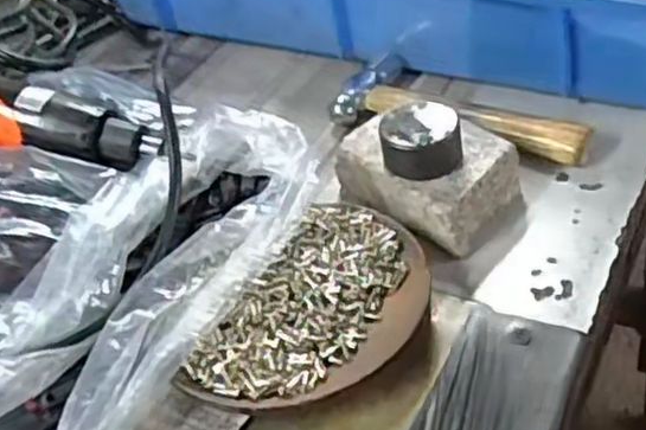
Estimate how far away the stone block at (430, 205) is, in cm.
40.6
